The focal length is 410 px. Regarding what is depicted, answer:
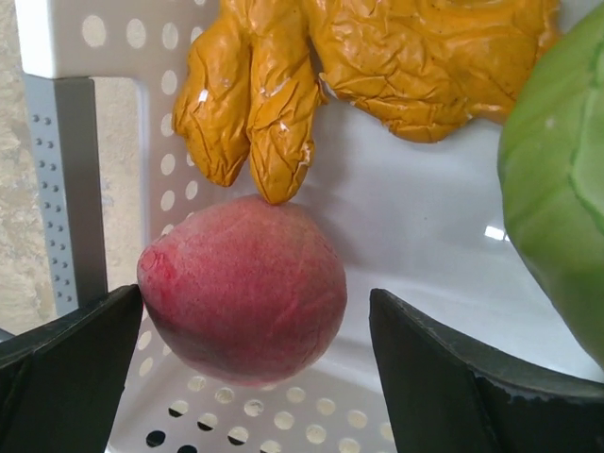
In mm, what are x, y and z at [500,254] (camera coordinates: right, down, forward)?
(75, 11, 159)

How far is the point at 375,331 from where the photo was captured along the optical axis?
139 millimetres

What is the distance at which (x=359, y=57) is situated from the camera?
0.127 m

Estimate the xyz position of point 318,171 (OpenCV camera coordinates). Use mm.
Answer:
(6, -23, 169)

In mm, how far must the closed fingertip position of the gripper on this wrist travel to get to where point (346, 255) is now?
51

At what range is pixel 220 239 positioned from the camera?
0.128 meters

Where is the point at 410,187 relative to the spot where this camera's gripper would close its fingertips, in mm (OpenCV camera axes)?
(59, -40, 13)

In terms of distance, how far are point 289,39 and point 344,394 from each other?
15.7 cm

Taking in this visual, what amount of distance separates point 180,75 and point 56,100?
0.050 meters

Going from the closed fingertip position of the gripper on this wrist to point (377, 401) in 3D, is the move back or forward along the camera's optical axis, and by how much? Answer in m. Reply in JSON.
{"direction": "forward", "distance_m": 0.048}

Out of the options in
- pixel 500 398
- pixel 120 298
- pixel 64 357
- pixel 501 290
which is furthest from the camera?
pixel 501 290

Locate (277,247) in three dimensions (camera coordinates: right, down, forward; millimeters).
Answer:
(-8, 7, 130)

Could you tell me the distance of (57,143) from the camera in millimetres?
104

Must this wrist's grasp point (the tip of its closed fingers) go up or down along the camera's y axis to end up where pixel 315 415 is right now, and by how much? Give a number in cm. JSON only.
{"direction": "down", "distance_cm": 6.1}

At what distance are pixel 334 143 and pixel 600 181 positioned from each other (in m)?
0.102

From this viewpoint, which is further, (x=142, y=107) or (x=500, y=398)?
(x=142, y=107)

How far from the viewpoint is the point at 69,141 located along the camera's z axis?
0.106 metres

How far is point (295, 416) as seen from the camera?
0.599 feet

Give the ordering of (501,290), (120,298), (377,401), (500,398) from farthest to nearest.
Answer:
(377,401) > (501,290) > (120,298) > (500,398)

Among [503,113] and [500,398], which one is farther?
[503,113]

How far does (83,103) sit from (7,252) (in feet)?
0.714

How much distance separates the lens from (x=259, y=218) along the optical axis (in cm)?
13.6

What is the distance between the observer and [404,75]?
0.126 m

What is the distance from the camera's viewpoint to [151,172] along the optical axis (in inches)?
5.58

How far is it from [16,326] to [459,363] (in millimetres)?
329

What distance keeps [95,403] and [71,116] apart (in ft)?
0.254

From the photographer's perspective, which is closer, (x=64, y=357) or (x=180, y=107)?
(x=64, y=357)
